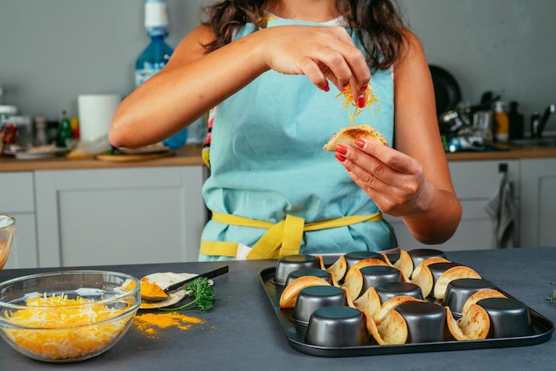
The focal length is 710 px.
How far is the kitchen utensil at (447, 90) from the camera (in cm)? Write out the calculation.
Endpoints: (430, 64), (439, 117)
Physical size: about 24.8 cm
Size in pixels = sqrt((439 - 430)^2 + (117 - 64)^2) = 54 px
Distance from the camera = focal length * physical size / size in pixels = 710 * 24.8 / 54 = 326.1 cm
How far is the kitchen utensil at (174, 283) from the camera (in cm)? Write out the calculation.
Endpoints: (141, 280), (228, 270)
Physical size: about 12.9 cm
Size in pixels = sqrt((228 - 141)^2 + (280 - 270)^2) = 88 px
Distance from the camera = focal length * physical size / size in pixels = 710 * 12.9 / 88 = 104.1 cm
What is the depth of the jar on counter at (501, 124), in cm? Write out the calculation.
Endpoints: (500, 101), (502, 142)
Physical size: about 18.4 cm
Size in pixels = sqrt((502 - 500)^2 + (142 - 101)^2) = 41 px
Distance from the camera = focal length * physical size / size in pixels = 710 * 18.4 / 41 = 318.6 cm
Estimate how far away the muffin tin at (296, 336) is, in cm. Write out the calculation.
Endpoints: (263, 290), (551, 336)
Physical size: about 33.0 cm
Size in pixels = sqrt((551 - 263)^2 + (336 - 290)^2) = 292 px
Distance from the camera = focal length * physical size / size in pixels = 710 * 33.0 / 292 = 80.2 cm
